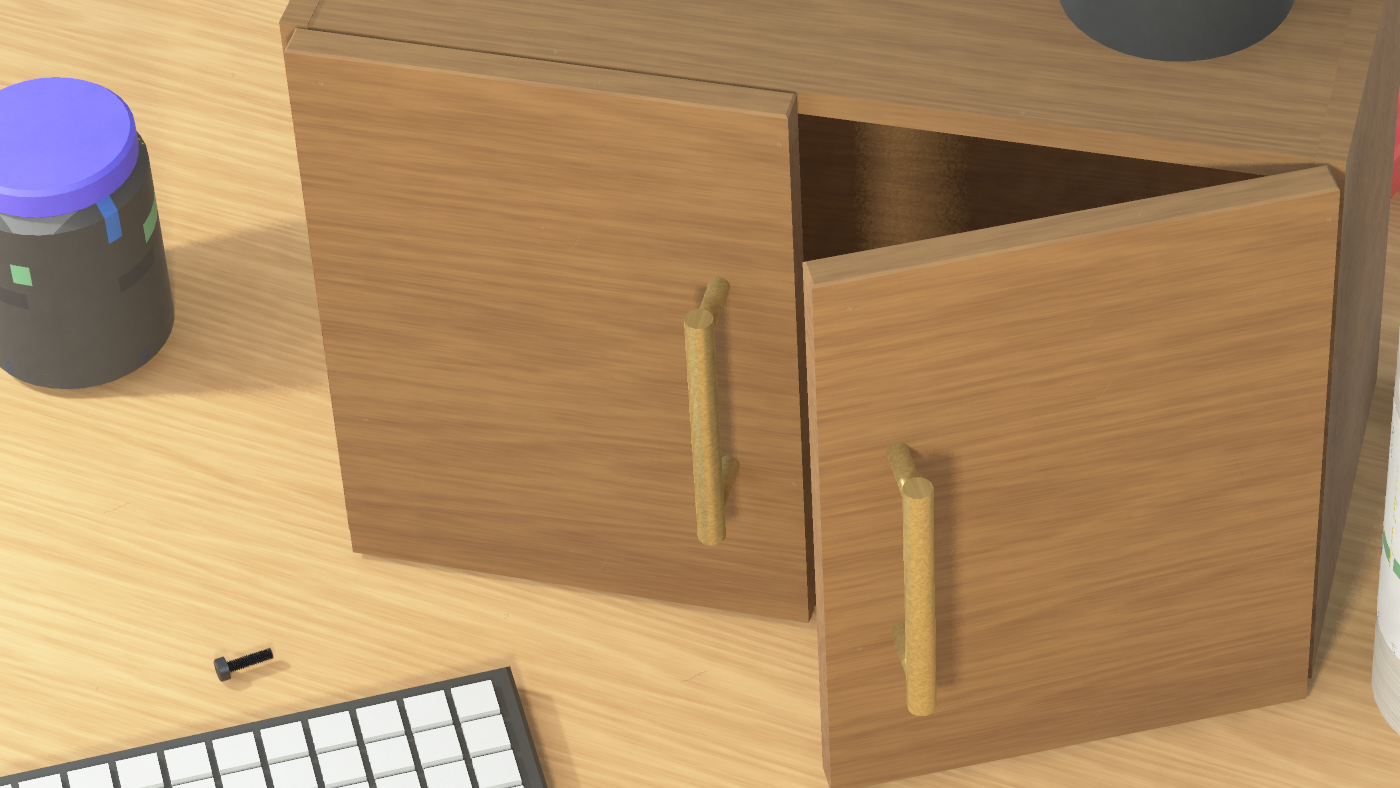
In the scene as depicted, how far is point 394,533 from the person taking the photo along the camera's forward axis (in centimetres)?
190.6

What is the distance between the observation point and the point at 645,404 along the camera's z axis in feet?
5.96

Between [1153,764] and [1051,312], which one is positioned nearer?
[1051,312]

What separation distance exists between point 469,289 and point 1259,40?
316 mm

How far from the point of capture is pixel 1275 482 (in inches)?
68.96

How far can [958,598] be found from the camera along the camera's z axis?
1.76m

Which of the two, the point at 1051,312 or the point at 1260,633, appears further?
the point at 1260,633

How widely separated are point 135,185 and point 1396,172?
543mm

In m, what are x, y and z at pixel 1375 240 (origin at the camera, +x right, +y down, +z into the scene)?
(0.265, -0.060, 1.853)

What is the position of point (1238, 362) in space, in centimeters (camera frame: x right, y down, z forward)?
(19.4, -1.1, 170.4)

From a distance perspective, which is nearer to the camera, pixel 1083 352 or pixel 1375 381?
pixel 1083 352

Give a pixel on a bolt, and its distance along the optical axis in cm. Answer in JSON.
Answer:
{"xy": [240, 663], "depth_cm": 187.5}

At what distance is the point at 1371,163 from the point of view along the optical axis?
5.830ft

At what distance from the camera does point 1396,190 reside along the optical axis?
205.2 centimetres

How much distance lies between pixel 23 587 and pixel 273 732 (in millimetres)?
149

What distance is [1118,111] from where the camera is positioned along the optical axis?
169.0 cm

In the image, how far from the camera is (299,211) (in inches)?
81.75

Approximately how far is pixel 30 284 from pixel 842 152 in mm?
341
